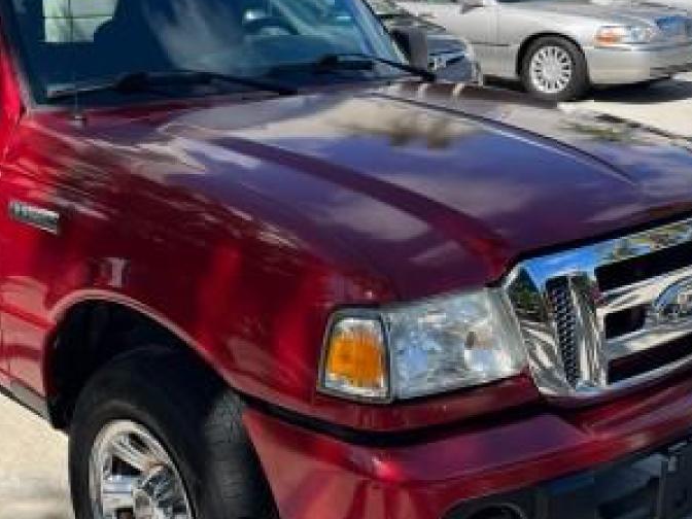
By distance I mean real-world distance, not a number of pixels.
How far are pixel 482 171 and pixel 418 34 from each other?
5.88 ft

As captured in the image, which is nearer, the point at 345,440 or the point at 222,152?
the point at 345,440

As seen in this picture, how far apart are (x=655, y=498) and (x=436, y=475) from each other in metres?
0.60

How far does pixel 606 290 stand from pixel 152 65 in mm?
1629

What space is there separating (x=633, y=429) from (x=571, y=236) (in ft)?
1.48

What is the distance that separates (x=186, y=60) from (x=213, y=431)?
4.69 feet

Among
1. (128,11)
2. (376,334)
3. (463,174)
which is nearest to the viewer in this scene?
(376,334)

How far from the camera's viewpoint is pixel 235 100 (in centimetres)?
345

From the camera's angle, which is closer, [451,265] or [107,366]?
[451,265]

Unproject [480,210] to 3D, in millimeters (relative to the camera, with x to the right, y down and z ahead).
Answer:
(299, -111, 2602)

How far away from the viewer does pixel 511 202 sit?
2.65 meters

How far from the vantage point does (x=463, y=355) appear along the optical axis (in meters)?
2.45

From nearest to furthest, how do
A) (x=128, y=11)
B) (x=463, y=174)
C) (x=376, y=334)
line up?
(x=376, y=334) → (x=463, y=174) → (x=128, y=11)

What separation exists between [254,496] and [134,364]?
47 centimetres

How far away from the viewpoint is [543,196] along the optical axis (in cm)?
270

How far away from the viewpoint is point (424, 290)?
2.38 meters

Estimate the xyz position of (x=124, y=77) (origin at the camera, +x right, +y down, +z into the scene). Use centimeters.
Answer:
(-67, -55, 342)

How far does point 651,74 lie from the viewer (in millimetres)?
11887

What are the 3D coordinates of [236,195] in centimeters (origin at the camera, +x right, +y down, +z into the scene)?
(-25, -15, 264)

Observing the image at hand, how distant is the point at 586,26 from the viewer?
473 inches

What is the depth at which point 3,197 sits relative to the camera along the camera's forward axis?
3189 mm

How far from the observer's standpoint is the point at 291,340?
2.41 meters

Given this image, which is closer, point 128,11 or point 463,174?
point 463,174
